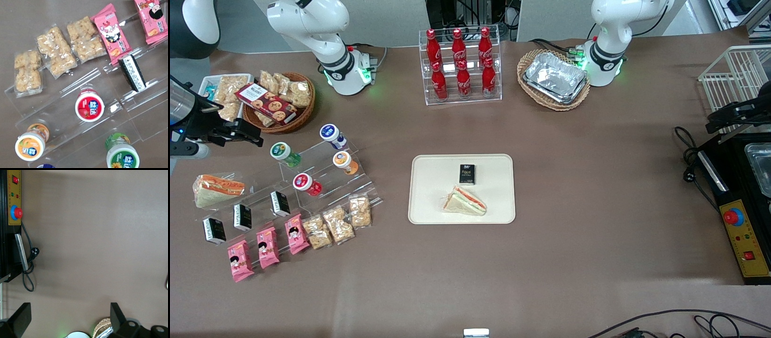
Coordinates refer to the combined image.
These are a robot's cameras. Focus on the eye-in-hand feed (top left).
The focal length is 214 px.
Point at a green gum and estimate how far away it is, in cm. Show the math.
Location: (123, 159)
Opposite edges: (106, 161), (134, 149)
Span in the image = √((134 − 106)² + (161 − 149)²) = 30 px
Physical span ≈ 5.1 cm
Depth = focal length × physical span / span in the image = 214 × 5.1 / 30 = 36.4 cm
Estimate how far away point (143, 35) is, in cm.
53.9
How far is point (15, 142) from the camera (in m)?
0.584
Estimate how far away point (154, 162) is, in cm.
61.0
